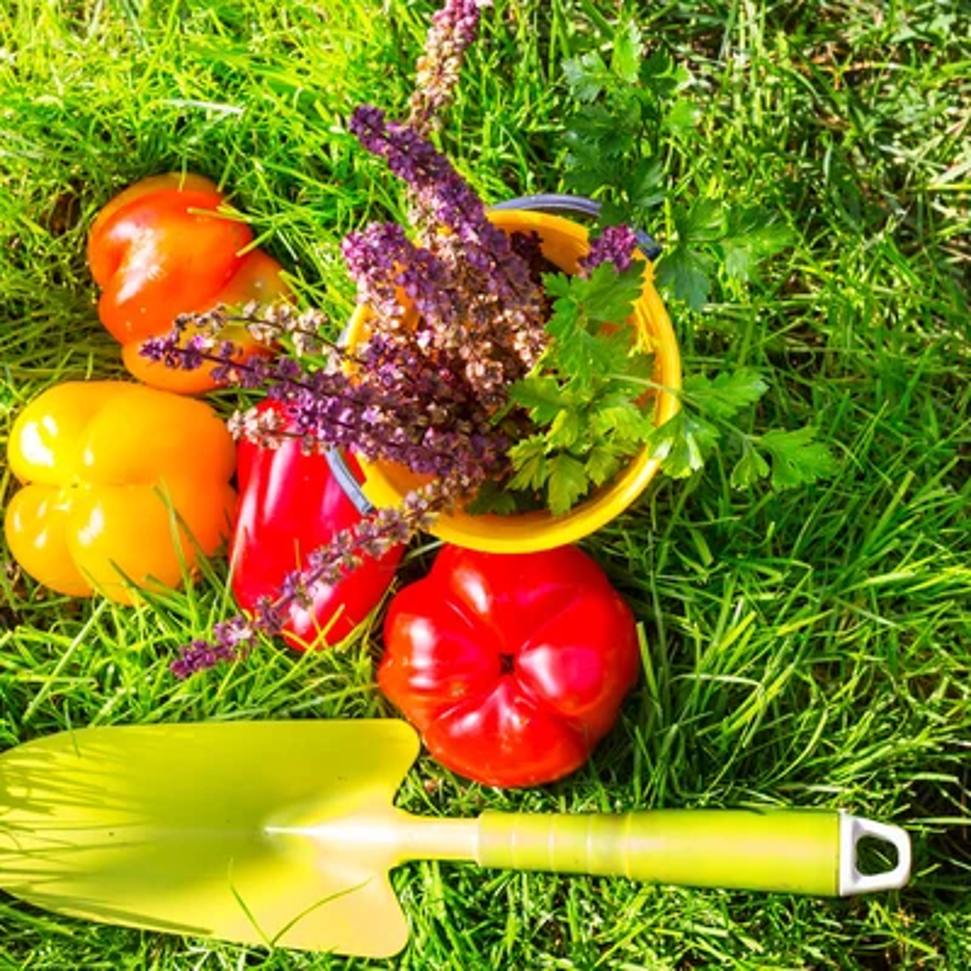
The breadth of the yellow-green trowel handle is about 2 cm.
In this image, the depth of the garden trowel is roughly 72 cm.
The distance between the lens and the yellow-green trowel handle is 66 cm.
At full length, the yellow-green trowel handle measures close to 14 cm.
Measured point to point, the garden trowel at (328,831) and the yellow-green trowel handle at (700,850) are 13 cm apart.
